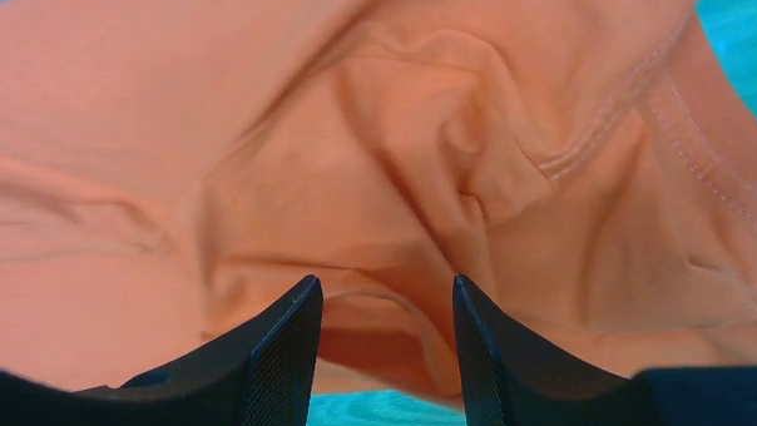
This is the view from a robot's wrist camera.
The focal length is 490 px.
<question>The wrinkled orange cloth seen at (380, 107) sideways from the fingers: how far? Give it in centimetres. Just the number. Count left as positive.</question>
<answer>0.2</answer>
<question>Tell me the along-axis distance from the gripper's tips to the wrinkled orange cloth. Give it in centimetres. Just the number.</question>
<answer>6.6</answer>
